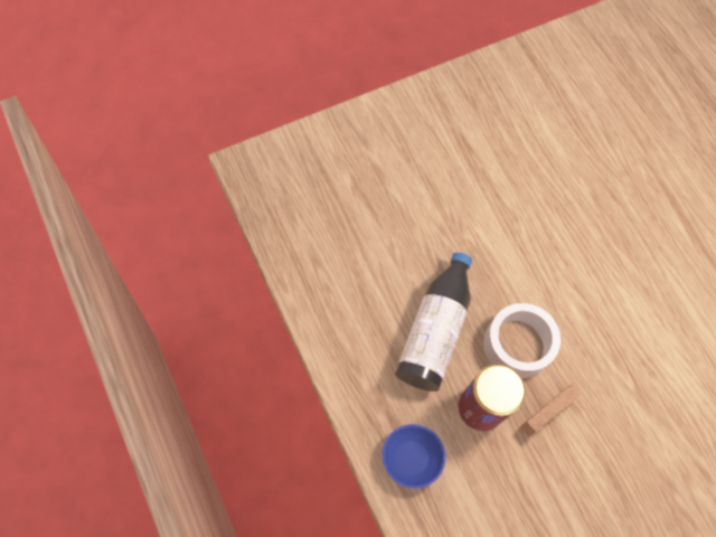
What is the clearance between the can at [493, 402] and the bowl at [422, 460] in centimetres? Roughly 5 cm
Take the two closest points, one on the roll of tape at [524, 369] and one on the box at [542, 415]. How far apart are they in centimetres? Roughly 4 cm
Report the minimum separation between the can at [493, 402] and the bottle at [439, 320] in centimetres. Roughly 3 cm
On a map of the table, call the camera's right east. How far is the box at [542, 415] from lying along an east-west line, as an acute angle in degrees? Roughly 39°
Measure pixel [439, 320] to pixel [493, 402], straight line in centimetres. Roughly 15 cm
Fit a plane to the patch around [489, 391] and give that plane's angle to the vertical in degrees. Roughly 90°
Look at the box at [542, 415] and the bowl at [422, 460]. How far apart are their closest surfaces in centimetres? Roughly 12 cm
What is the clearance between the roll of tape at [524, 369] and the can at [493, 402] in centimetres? Roughly 3 cm
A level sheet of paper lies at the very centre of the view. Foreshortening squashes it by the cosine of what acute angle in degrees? Roughly 21°
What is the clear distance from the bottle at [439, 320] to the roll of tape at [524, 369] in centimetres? Roughly 4 cm
